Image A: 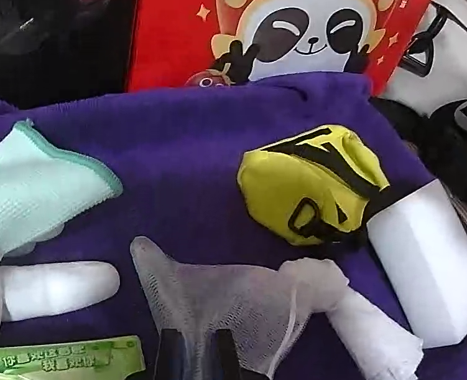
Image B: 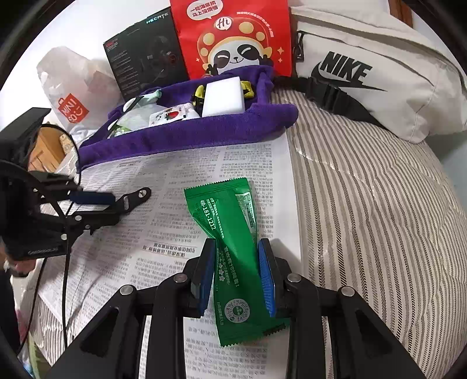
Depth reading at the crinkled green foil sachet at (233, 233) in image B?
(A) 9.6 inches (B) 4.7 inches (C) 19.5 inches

B

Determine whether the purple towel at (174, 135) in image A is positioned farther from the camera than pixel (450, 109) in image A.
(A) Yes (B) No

B

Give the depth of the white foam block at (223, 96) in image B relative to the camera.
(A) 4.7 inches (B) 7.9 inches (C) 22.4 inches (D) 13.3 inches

B

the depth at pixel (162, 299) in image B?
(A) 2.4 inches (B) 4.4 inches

A

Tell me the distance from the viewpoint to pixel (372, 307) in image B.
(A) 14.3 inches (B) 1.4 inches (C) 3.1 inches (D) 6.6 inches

C

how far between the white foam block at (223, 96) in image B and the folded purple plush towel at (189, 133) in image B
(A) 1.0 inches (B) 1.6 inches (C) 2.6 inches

C

